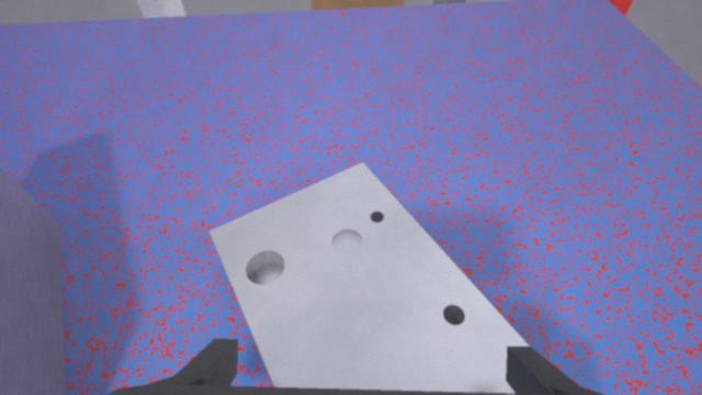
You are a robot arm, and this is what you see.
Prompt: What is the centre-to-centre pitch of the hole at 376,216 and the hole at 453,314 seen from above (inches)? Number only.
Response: 2.8

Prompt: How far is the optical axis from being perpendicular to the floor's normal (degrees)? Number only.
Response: 49

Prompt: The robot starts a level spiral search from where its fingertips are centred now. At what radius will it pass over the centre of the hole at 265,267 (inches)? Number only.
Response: 3.2

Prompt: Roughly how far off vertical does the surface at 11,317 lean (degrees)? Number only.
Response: 0

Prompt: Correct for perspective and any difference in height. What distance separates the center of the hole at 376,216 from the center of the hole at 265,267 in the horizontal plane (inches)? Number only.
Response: 2.7

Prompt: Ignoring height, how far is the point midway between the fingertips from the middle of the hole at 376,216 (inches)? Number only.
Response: 3.6

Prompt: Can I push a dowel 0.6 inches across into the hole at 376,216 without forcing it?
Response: nope

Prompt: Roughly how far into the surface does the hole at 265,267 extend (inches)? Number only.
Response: 0.5

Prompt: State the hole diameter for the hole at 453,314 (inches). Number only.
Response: 0.4

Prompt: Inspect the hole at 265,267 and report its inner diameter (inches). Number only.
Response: 0.8

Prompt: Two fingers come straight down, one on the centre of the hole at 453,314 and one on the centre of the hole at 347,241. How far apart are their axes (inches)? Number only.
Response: 2.7

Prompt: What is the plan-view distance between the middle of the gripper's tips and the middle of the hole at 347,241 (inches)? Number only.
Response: 2.9

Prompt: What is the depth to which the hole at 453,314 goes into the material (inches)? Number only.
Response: 0.5

